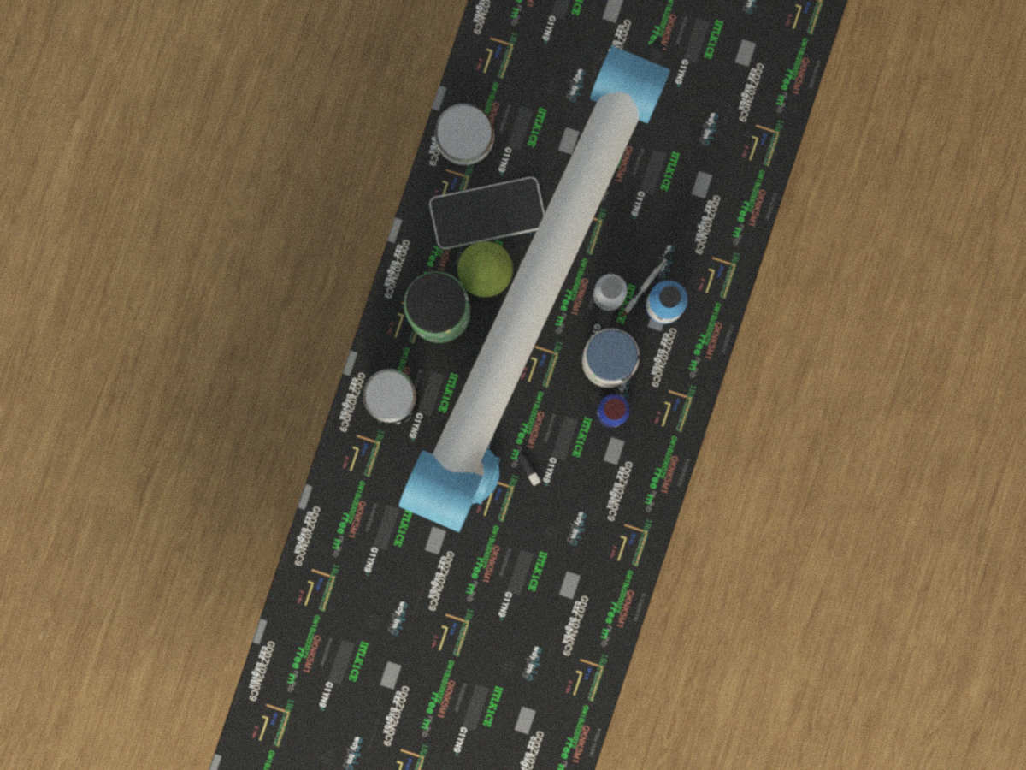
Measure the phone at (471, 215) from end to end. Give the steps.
Physical size ≈ 15.9 cm
Edge pixels: (433, 224), (541, 201)
Apparent size = √((541 - 433)² + (224 - 201)²) = 110 px
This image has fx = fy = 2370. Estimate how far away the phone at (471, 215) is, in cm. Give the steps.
Depth = focal length × physical size / apparent size = 2370 × 15.9 / 110 = 342.6 cm
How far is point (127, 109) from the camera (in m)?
4.390
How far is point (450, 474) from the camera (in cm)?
264.6
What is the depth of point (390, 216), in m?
4.378
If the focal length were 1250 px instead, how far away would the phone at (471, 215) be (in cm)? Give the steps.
Depth = focal length × physical size / apparent size = 1250 × 15.9 / 110 = 180.7 cm
